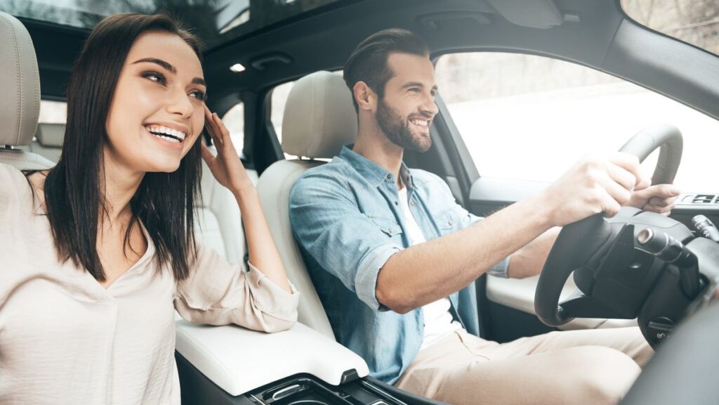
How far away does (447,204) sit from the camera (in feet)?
4.81

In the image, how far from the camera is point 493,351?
1256 millimetres

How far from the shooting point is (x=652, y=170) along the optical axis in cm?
96

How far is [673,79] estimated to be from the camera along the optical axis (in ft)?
3.24

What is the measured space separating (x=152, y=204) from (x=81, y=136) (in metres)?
0.22

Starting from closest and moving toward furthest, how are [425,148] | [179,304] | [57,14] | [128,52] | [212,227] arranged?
[128,52]
[179,304]
[425,148]
[57,14]
[212,227]

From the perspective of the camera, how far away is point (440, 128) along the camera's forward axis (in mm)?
1782

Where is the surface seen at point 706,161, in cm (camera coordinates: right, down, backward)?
(76, -9, -117)

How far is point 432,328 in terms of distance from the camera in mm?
1251

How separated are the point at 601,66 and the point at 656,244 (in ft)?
1.68

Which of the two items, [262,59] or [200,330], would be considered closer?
[200,330]

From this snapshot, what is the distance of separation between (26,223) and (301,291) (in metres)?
0.59

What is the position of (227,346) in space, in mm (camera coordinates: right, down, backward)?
(-259, 283, -1058)

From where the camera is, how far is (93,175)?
871 millimetres

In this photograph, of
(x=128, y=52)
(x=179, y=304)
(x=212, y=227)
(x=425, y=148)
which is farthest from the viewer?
(x=212, y=227)

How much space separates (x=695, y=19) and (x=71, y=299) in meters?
1.16

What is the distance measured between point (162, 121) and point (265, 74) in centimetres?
125

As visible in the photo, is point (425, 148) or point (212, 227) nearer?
point (425, 148)

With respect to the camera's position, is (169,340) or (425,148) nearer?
(169,340)

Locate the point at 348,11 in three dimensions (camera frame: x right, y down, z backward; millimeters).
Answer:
(-31, -538, -1515)

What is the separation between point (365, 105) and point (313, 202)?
11.9 inches

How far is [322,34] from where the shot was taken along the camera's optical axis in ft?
5.36

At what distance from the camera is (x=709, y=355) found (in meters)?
0.43
